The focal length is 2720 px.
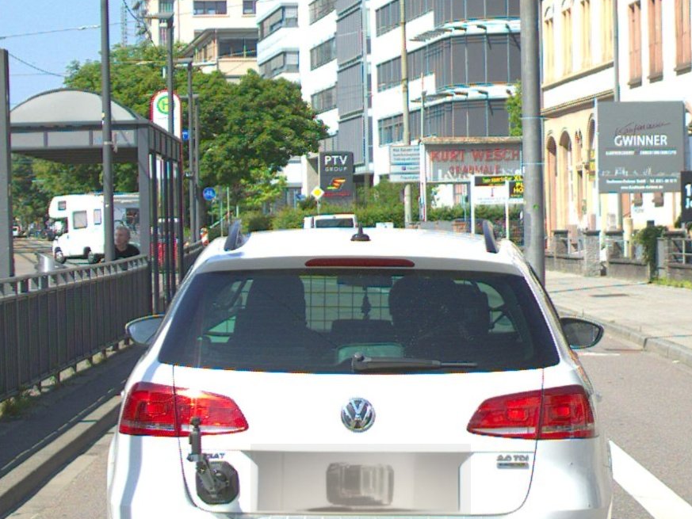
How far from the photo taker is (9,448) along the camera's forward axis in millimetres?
16434

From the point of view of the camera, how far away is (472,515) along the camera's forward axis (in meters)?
8.25

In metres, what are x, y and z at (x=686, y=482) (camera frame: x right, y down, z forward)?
(1.91, 1.25, 15.26)

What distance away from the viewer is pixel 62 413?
19279 millimetres

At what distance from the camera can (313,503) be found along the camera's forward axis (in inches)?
328

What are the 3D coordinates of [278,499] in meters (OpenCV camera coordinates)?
(-0.21, 0.73, 8.30)

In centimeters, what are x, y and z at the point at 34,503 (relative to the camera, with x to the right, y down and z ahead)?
(-161, 125, 1407)

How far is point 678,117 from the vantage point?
66198 mm

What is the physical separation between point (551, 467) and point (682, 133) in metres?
58.0

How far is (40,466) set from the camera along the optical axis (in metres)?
15.4

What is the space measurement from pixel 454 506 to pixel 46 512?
231 inches

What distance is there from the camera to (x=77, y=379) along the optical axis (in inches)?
890

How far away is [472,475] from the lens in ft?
27.0

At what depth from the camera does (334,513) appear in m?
8.32

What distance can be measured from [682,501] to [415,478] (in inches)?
244
